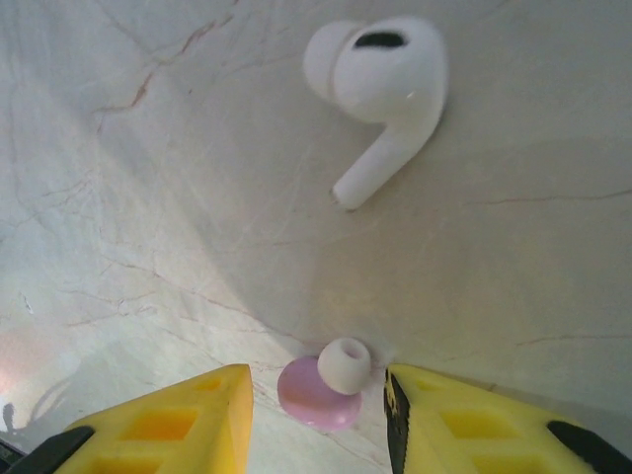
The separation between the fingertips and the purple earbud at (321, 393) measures 2 mm.
